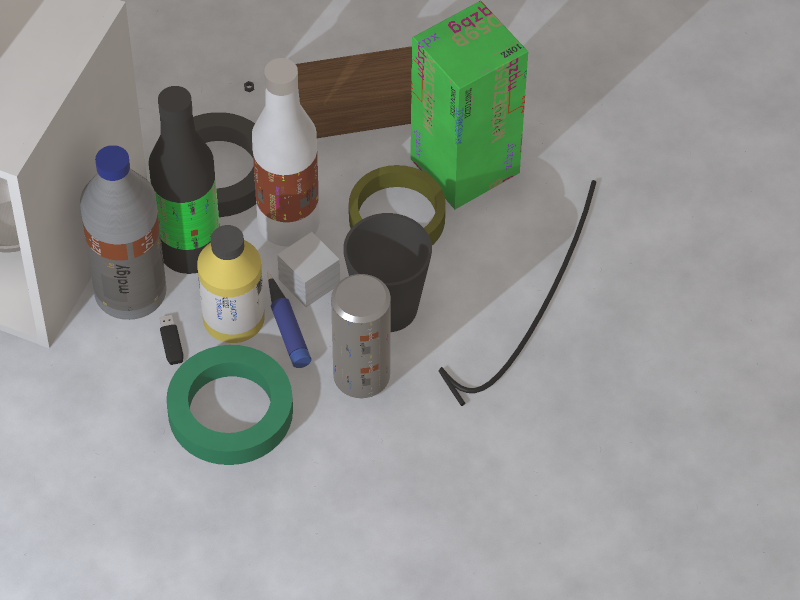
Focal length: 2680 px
Prompt: Please give distance of the bottle seen at column 285, row 160 from the can seen at column 361, row 335. No need to be exact.
Response: 0.2m

Prompt: Find the distance between the can seen at column 361, row 335 and the camera. No need to be exact.
Response: 2.4m

Prompt: Tell me the distance from the camera to the bottle seen at column 285, row 160. No need to be exact.
Response: 2.5m

Prompt: In this picture, how far from the camera is the block seen at column 308, row 269? No need to be exact.
Response: 2.5m

Prompt: Let me know the depth of point column 554, row 272. No need to be exact.
Response: 2.6m

Prompt: I need the actual distance from the block seen at column 308, row 269 to point column 784, row 353, not the on-screen one. No need to be exact.
Response: 0.5m

Prompt: What's the camera depth reading for point column 368, row 422? No need to be exact.
Response: 2.5m

Prompt: I need the actual distance from point column 605, row 391 to point column 491, row 77, not the on-screen one. No need to be exact.
Response: 0.3m

